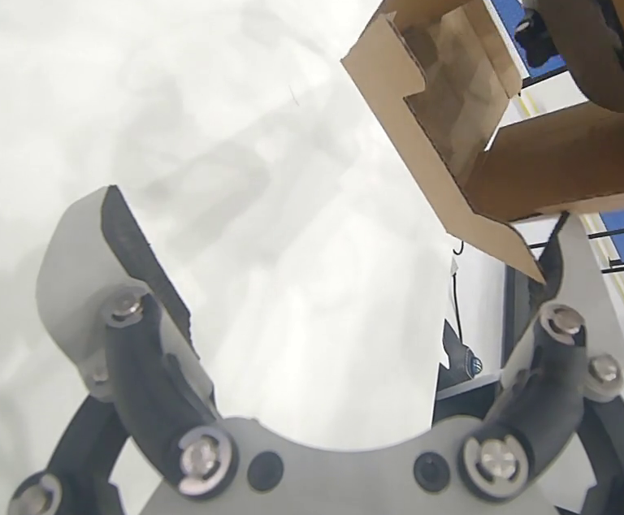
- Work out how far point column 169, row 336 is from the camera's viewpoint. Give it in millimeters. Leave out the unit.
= 81
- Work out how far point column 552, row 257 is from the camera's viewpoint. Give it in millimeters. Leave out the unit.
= 101
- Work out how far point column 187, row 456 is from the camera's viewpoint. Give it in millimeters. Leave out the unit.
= 62
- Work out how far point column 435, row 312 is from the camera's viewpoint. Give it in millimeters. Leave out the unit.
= 446
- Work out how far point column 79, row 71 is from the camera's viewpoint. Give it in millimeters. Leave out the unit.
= 202
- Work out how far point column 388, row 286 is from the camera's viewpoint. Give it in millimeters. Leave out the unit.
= 382
